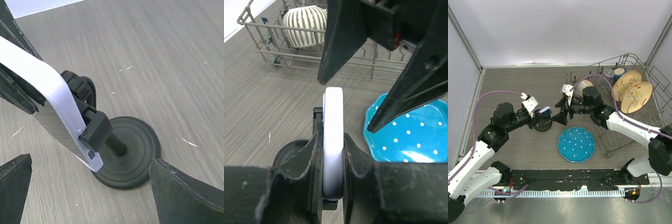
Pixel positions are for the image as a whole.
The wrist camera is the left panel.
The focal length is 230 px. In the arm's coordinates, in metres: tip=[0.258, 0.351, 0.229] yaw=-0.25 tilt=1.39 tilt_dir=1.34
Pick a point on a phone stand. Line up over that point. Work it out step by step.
Phone stand: at (135, 162)
Going straight down, the gripper lands at: (102, 219)
Error right in the picture ≈ 0.050 m
Error up in the picture ≈ 0.079 m
Picture right, in the arm's axes = (cos(yaw), sin(yaw)) = (cos(-0.25), sin(-0.25)) = (0.969, -0.247)
Picture up, in the arm's axes = (-sin(yaw), cos(yaw)) = (0.247, 0.969)
Move = error right × picture right + error up × picture up = 0.050 × (0.969, -0.247) + 0.079 × (0.247, 0.969) = (0.068, 0.064) m
Goal = tip + move = (0.258, 0.351) + (0.068, 0.064) = (0.326, 0.415) m
Distance to move = √(0.068² + 0.064²) = 0.093 m
Lined up before moving (within 0.02 m)? 0.093 ≥ 0.02, so no
